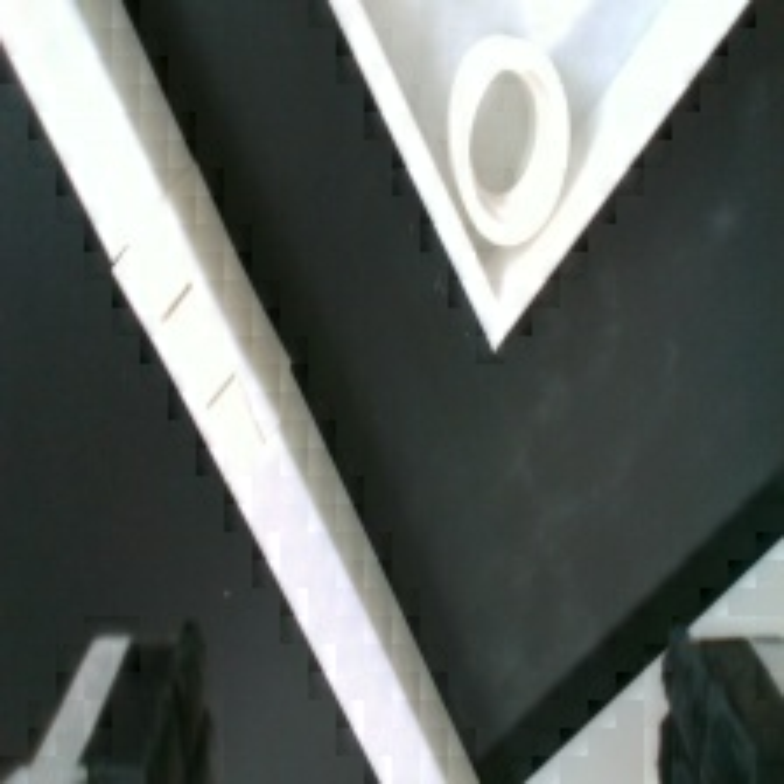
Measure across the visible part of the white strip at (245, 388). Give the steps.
Physical span ≈ 3.4 cm
Edges: (189, 416), (287, 368)
Span in the image = √((287 − 189)² + (416 − 368)²) = 109 px
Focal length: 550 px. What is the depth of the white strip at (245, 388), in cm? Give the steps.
Depth = focal length × physical span / span in the image = 550 × 3.4 / 109 = 17.2 cm
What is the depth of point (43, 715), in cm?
22.6
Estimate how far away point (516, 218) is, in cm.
16.7
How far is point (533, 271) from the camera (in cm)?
16.5
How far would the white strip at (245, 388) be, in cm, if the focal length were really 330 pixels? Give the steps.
Depth = focal length × physical span / span in the image = 330 × 3.4 / 109 = 10.3 cm
